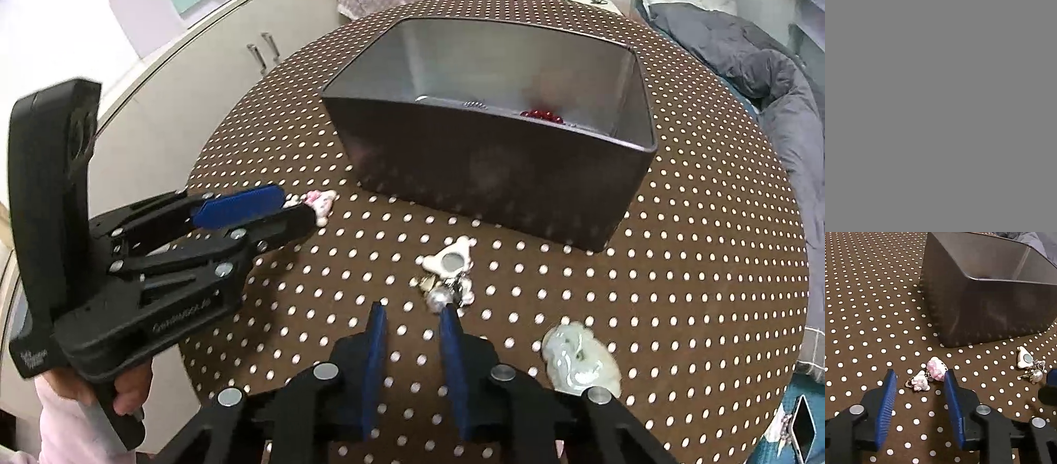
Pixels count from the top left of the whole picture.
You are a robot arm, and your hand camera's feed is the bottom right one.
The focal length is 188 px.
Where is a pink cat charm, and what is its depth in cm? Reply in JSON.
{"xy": [936, 369], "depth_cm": 12.8}
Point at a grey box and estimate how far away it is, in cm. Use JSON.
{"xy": [992, 311], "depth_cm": 13.0}
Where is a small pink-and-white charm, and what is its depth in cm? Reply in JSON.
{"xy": [919, 383], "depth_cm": 12.2}
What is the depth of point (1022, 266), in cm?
21.4
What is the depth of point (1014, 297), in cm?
12.4
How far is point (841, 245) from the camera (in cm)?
25.8
